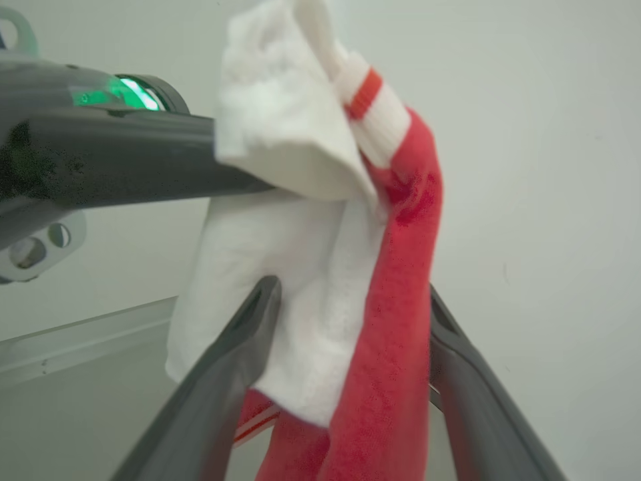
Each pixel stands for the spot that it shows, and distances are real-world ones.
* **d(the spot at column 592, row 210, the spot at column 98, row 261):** 0.821 m
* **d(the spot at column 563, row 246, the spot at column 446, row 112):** 0.288 m
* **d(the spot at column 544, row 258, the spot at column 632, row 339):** 0.169 m
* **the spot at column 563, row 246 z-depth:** 0.477 m
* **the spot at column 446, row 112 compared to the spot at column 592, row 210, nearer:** the spot at column 592, row 210
